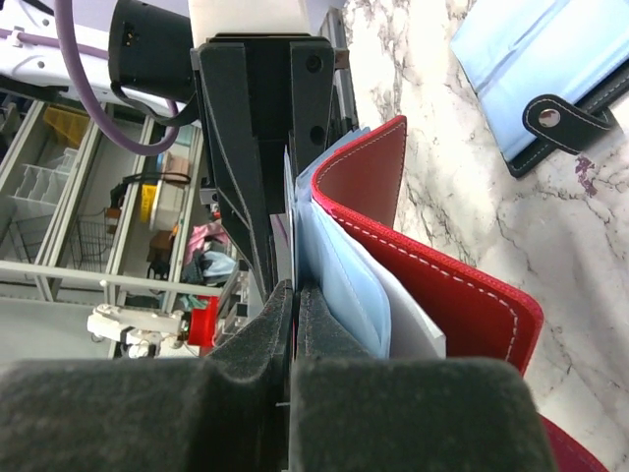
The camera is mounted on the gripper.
### What depth would a depth sensor at the camera report for the surface at <48, 54>? (in millimetres) Return JSON.
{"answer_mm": 329}

### What's the as-the-crow-flies distance from the surface at <608, 88> to the surface at <505, 210>? (in millimetres) Return JSON.
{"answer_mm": 87}

### How far off is the surface at <128, 402> from the surface at <604, 276>? (in millimetres) Return JSON.
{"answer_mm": 226}

### What distance separates the surface at <62, 215> from the camera? (in millimetres) Return JSON.
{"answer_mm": 2044}

### Who's farther from the camera here, the surface at <604, 276> or the surface at <505, 210>? Return JSON.
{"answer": "surface at <505, 210>"}

### How far off is the surface at <270, 193> from whoever took this picture? (in millimetres) Return JSON.
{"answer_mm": 198}

### Let me know the depth of the surface at <608, 88>. (in millimetres) Return JSON.
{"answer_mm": 201}

